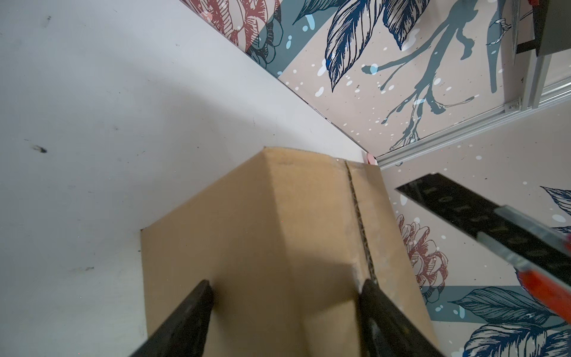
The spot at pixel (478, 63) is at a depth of 477 mm.
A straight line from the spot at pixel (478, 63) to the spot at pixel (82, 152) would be 739 mm long.
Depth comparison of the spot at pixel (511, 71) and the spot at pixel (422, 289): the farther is the spot at pixel (422, 289).
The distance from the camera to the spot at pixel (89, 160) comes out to 163 mm.
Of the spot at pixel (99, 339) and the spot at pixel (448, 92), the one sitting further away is the spot at pixel (448, 92).
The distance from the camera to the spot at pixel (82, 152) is 161 mm.
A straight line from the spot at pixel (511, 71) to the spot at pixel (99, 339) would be 850 mm long.
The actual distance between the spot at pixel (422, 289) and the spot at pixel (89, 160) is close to 844 mm.
